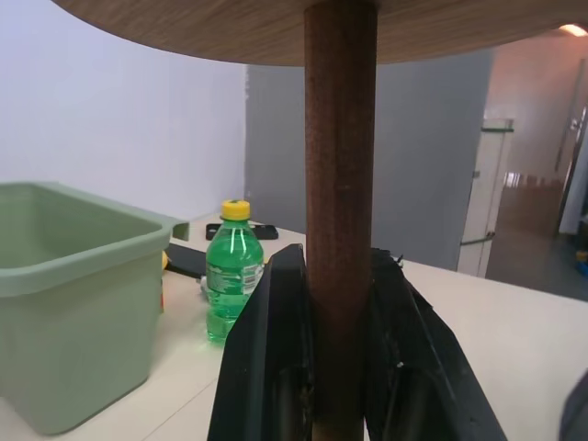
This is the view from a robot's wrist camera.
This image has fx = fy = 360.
true distance the point at (x=358, y=124) to the wooden pole at (x=340, y=184) - 11 mm.
true distance the point at (x=154, y=276) to the point at (x=344, y=220) - 282 mm.
true distance the point at (x=134, y=361) to the point at (x=200, y=415) - 76 mm.
true distance the point at (x=35, y=238) to the point at (x=30, y=333) - 260 mm.
more distant: the wooden pole at (x=340, y=184) or the point at (x=200, y=415) - The point at (x=200, y=415).
closest between the point at (x=358, y=124) and the point at (x=35, y=238) - The point at (x=358, y=124).
